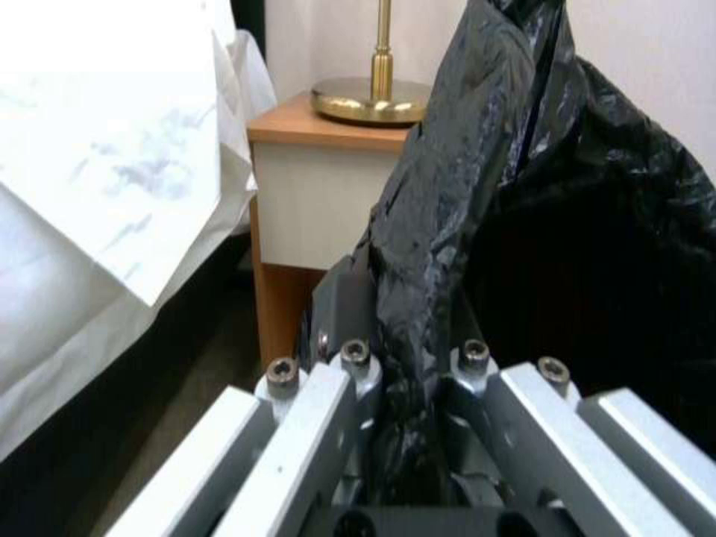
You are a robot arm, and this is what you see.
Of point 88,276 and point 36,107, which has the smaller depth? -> Point 36,107.
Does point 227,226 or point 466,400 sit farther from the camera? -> Point 227,226.
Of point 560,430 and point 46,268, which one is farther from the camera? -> Point 46,268.
